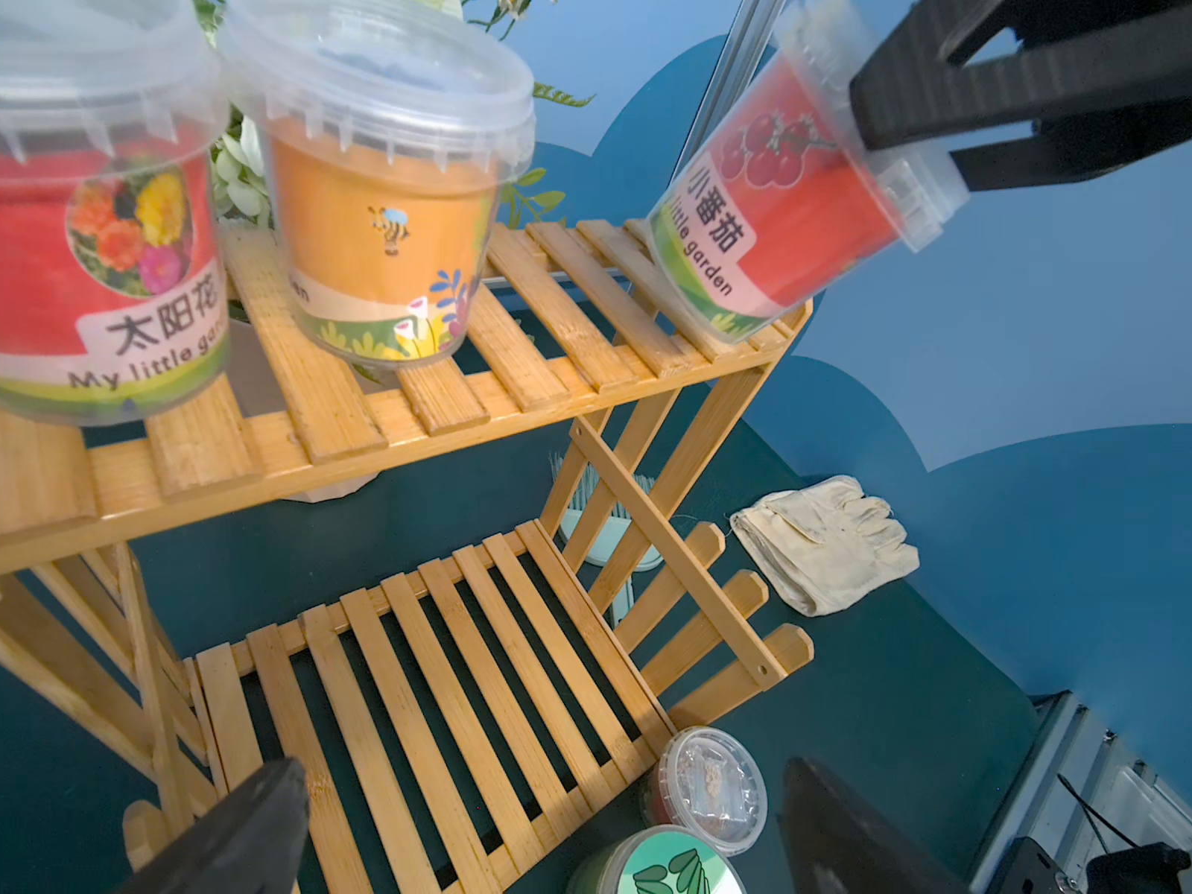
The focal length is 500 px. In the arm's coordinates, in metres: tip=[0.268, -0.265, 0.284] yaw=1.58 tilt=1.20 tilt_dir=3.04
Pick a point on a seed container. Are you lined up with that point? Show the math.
Seed container: pixel (782, 200)
Where the gripper would land, going straight down: below the image
Error right in the image ≈ 0.051 m
Error up in the image ≈ 0.119 m
Image right, in the arm's axes = (cos(yaw), sin(yaw)) = (cos(1.58), sin(1.58)) = (-0.009, 1.000)
Image up, in the arm's axes = (-sin(yaw), cos(yaw)) = (-1.000, -0.009)
Move = error right × image right + error up × image up = 0.051 × (-0.009, 1.000) + 0.119 × (-1.000, -0.009) = (-0.119, 0.050) m
Goal = tip + move = (0.268, -0.265) + (-0.119, 0.050) = (0.149, -0.215) m
Distance to move = √((-0.119)² + 0.050²) = 0.129 m
Lined up (within 0.02 m)? 0.129 ≥ 0.02, so no
